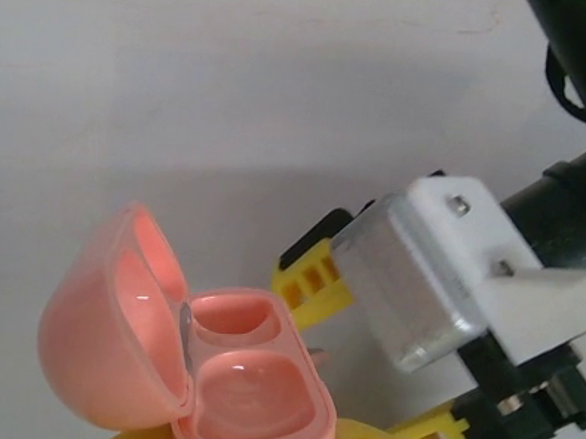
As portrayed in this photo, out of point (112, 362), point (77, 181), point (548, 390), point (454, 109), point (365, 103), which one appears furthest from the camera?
point (454, 109)

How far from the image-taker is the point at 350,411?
27.0 cm

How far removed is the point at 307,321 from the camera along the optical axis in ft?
0.79

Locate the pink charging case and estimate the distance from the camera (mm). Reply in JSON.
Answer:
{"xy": [248, 402], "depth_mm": 77}

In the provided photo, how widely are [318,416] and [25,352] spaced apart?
0.21 metres

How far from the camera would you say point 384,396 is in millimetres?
279

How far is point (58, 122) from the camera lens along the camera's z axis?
31.6 cm

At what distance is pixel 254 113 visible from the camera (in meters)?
0.37

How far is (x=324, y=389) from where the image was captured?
77mm

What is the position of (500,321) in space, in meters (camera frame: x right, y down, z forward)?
(0.050, 0.025, 0.143)

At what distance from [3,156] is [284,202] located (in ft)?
0.50

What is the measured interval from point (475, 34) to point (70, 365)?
1.642 ft

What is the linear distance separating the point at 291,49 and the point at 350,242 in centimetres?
28.3

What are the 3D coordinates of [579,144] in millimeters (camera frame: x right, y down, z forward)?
(213, -56, 450)

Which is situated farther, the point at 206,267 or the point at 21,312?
the point at 206,267

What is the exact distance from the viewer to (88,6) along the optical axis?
1.246ft

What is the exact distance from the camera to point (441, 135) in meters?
0.41

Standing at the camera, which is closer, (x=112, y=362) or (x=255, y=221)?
(x=112, y=362)
